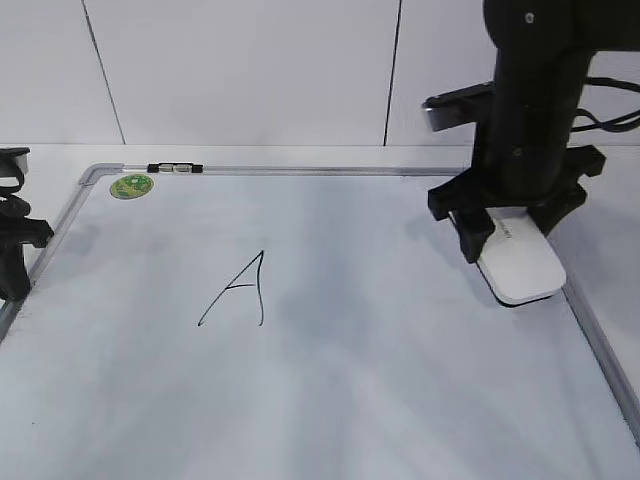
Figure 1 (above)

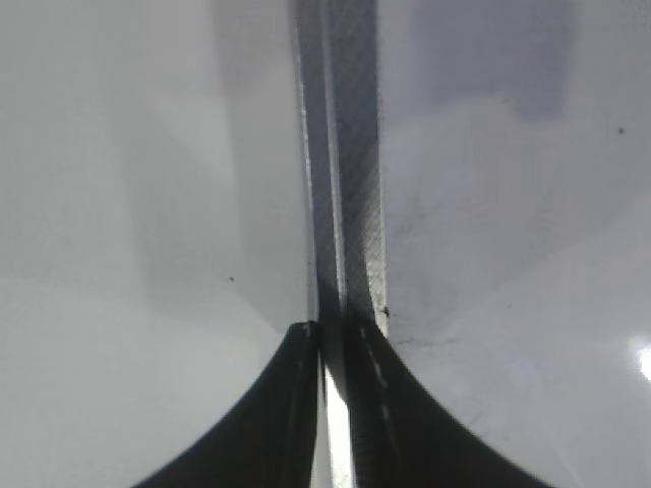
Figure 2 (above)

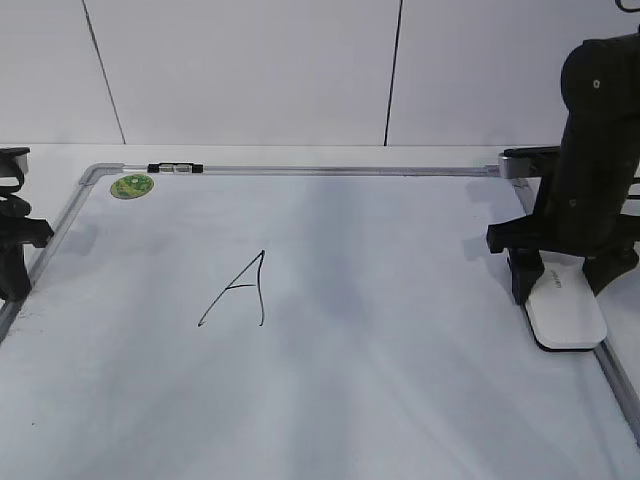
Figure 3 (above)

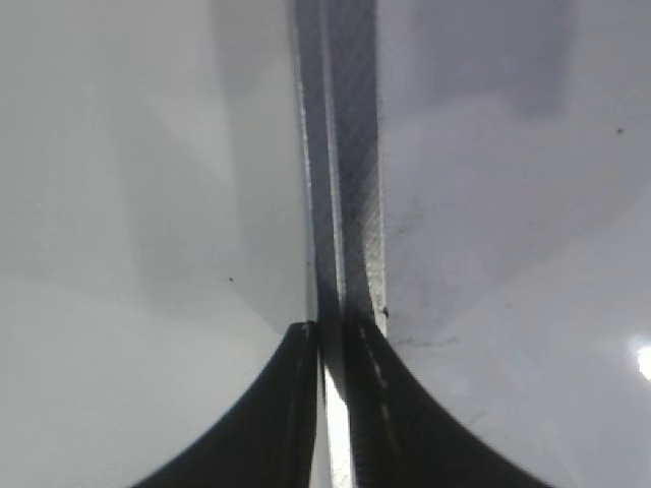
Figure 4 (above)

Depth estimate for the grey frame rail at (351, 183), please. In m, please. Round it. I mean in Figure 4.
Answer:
0.11 m
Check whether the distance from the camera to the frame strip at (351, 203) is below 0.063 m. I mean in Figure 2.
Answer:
No
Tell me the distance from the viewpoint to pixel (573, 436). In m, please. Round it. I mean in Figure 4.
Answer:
0.14 m
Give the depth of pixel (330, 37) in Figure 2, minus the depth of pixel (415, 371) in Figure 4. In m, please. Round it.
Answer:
-0.03 m
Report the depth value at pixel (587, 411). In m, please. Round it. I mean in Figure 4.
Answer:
0.14 m
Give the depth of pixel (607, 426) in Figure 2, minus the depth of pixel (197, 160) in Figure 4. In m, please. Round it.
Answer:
0.02 m
